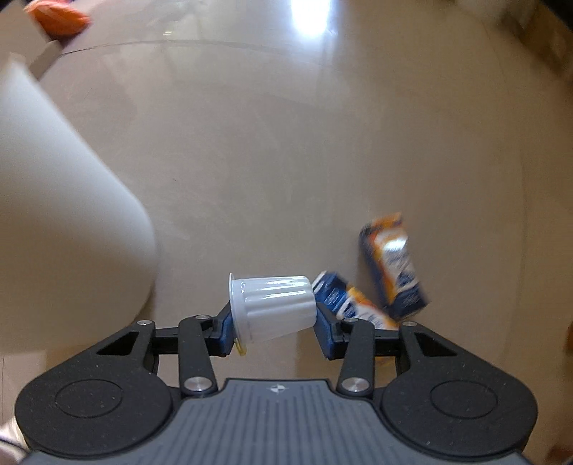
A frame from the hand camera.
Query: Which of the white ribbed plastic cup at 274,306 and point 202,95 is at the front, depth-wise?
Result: the white ribbed plastic cup at 274,306
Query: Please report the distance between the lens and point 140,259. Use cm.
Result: roughly 25.5 centimeters
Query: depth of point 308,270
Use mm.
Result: roughly 297 millimeters
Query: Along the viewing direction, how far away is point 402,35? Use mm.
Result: roughly 416 millimeters
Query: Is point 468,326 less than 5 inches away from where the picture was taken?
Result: no
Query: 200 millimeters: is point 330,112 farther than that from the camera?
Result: yes
